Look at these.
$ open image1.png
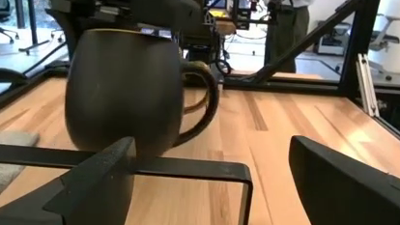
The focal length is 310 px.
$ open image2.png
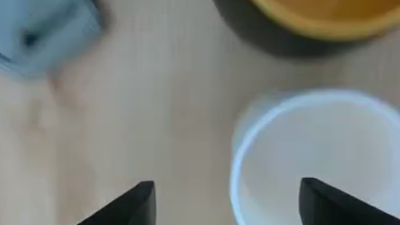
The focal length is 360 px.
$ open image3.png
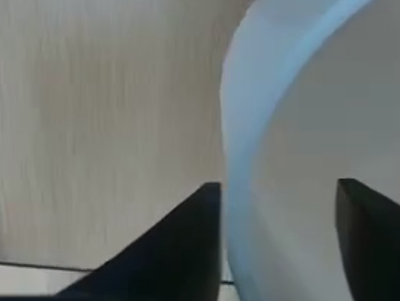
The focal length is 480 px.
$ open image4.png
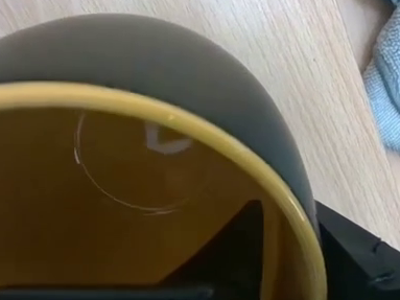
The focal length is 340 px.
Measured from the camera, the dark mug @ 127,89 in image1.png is 243 millimetres away.
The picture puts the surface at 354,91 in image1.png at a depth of 784 millimetres.
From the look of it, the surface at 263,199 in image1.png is 396 millimetres from the camera.
